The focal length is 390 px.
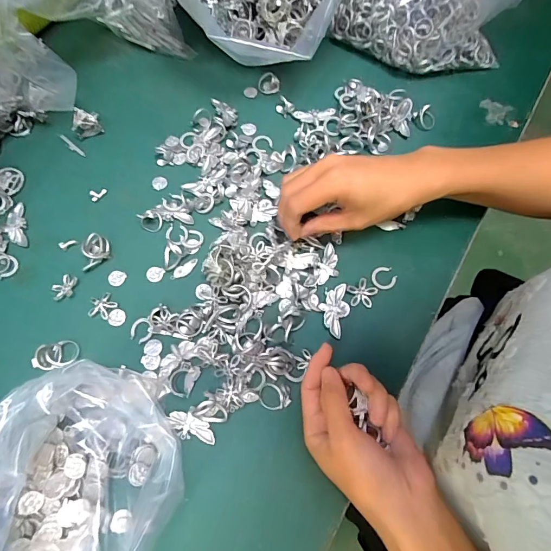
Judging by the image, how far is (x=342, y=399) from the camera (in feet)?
0.879

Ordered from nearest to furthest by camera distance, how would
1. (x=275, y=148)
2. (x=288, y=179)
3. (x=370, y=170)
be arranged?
(x=370, y=170), (x=288, y=179), (x=275, y=148)

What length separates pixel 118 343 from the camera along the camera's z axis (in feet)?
1.114

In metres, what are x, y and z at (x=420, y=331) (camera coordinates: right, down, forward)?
(0.129, 0.050, 0.345)

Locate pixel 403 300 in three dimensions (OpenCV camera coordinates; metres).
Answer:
(0.117, 0.023, 0.354)

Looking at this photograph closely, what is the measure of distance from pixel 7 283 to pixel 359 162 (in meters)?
0.334

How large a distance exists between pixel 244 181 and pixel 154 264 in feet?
0.399

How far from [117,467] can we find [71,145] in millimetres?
323

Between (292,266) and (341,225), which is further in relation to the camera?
(292,266)

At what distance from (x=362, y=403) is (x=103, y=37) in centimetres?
49.2

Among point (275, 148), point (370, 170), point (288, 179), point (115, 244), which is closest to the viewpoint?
point (370, 170)

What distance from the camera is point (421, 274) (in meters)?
0.361

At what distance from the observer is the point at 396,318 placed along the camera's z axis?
0.349m

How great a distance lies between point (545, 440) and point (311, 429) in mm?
147

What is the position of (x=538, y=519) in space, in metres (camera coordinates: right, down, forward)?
(0.118, 0.109, 0.172)

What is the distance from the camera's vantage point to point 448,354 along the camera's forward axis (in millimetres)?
402

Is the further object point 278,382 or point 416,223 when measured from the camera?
point 416,223

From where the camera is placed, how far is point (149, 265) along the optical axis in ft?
1.200

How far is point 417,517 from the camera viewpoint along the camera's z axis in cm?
23.8

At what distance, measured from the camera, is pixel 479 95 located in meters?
0.451

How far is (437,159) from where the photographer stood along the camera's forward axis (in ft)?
1.021

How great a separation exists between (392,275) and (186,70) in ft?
1.091
